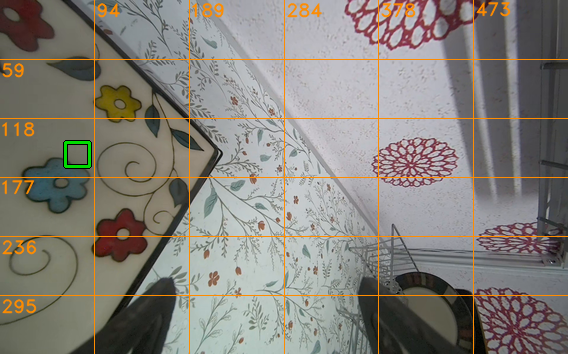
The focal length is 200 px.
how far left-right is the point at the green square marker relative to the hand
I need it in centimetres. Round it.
15 centimeters to the left

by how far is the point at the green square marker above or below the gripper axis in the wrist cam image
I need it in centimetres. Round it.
3 centimeters up

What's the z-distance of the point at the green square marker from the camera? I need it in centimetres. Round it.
About 16 centimeters

